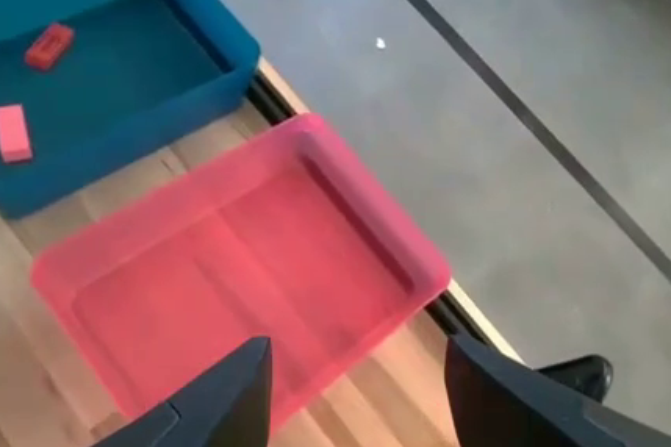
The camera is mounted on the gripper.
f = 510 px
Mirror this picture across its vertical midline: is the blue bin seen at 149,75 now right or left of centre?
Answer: right
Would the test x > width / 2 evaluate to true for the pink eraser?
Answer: no
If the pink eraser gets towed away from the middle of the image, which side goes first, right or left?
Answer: left
